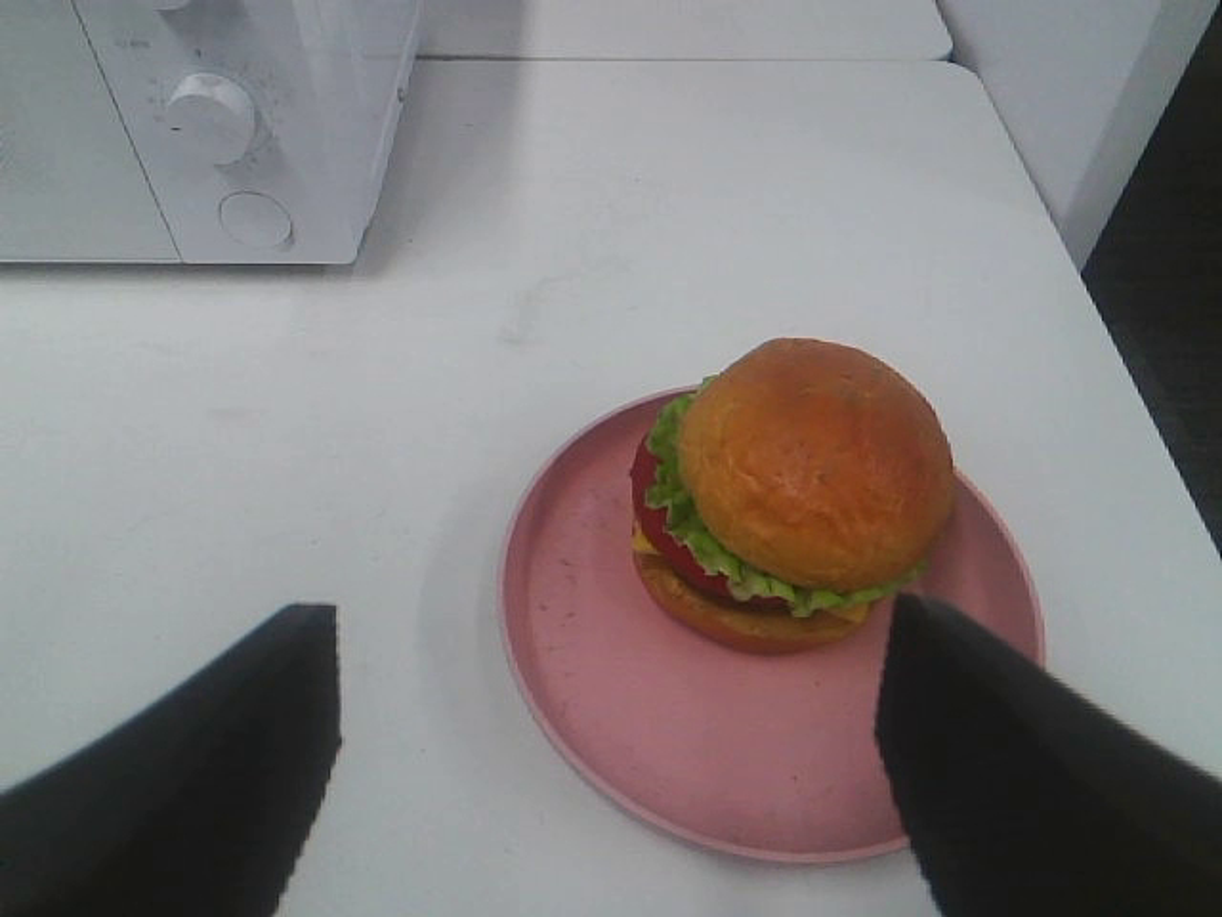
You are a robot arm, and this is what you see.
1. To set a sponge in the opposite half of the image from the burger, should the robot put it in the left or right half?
Left
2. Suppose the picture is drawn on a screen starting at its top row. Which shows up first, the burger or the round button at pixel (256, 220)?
The round button
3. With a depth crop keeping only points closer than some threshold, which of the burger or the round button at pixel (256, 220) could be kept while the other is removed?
The burger
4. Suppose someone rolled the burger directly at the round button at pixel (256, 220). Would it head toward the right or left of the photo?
Left
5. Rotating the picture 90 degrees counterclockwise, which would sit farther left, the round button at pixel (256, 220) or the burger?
The round button
